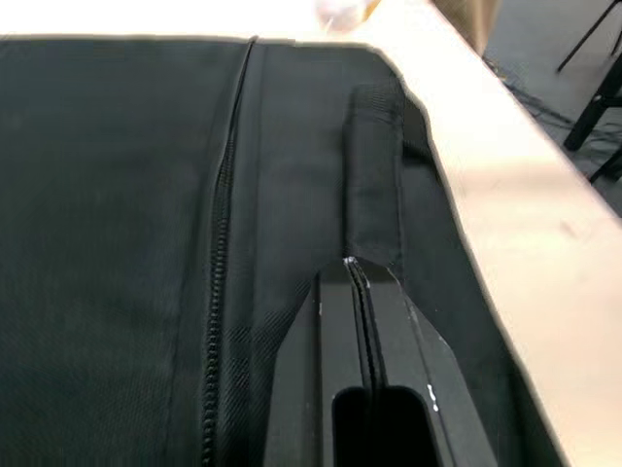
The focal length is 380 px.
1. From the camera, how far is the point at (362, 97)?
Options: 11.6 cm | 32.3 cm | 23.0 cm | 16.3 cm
16.3 cm
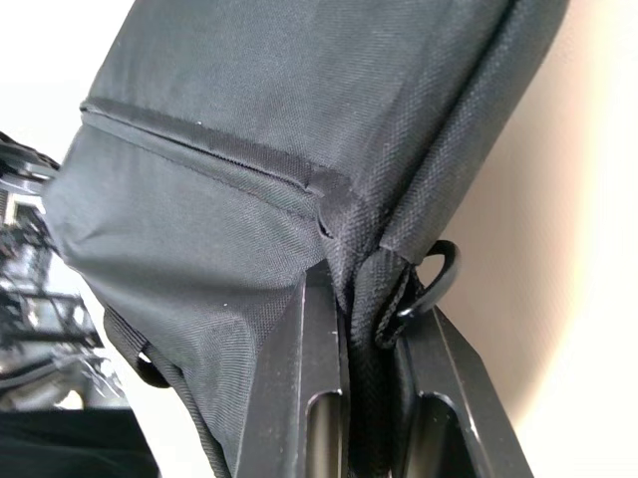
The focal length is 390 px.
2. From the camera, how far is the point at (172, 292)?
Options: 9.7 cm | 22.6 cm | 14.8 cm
14.8 cm
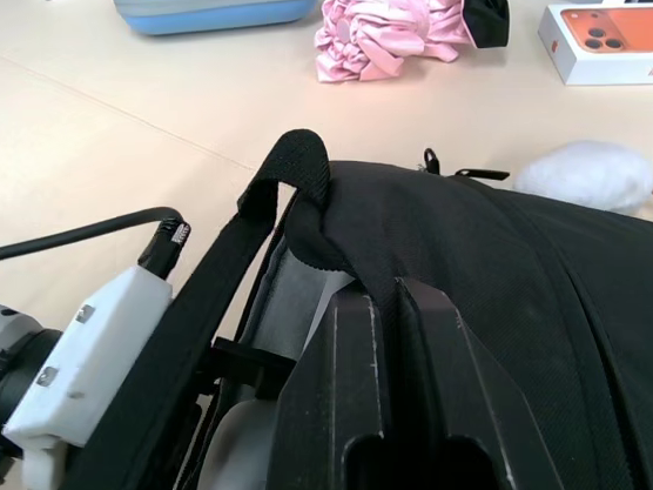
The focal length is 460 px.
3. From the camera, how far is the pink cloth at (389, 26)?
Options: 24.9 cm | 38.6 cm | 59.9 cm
38.6 cm
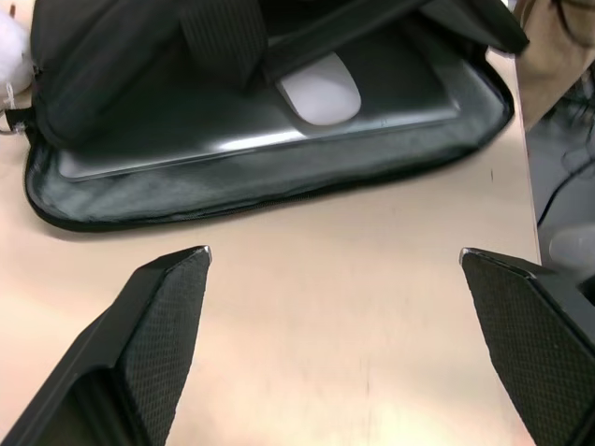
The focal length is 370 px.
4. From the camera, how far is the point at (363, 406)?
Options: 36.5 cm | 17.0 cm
17.0 cm
